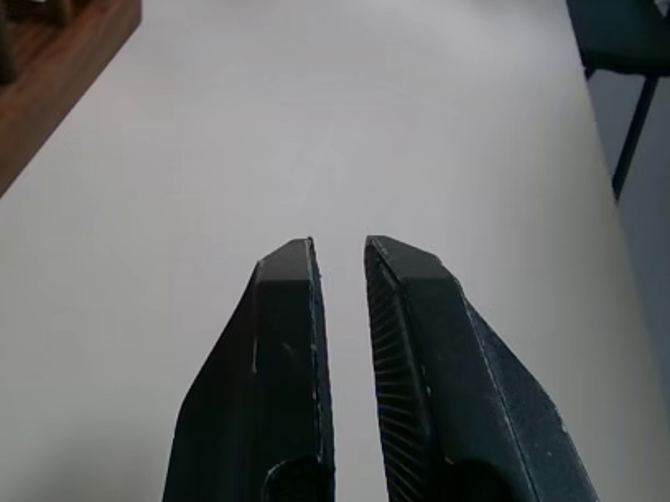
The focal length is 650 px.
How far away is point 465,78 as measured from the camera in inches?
10.38

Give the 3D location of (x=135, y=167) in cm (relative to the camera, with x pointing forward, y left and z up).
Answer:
(19.1, 6.0, 2.5)

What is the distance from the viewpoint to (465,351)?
0.234 ft

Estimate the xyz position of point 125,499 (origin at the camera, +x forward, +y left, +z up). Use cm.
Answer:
(12.6, 4.1, -4.8)

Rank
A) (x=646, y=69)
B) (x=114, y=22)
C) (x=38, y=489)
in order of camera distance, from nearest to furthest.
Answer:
(x=38, y=489) → (x=114, y=22) → (x=646, y=69)

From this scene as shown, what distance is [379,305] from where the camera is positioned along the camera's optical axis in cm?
8.7

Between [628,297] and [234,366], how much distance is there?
0.522 ft

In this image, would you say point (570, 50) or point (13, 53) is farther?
point (570, 50)

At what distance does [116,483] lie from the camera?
128 mm

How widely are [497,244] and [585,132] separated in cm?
8.4

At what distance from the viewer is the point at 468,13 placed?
1.001 feet

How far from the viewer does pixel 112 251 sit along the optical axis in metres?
0.169

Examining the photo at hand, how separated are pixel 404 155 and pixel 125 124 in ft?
0.303

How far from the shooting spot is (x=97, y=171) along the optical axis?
18.7 centimetres

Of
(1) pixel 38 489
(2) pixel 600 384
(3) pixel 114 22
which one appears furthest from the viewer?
(3) pixel 114 22

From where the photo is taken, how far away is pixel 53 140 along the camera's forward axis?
0.191 metres

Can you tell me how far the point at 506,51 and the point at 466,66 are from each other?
29 mm

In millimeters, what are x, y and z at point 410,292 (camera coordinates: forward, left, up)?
(78, -9, -5)

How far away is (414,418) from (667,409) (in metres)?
0.133

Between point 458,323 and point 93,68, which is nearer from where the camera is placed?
point 458,323

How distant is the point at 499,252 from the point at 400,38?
0.121m

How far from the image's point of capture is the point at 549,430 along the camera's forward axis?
0.067m

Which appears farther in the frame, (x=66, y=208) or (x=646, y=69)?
(x=646, y=69)
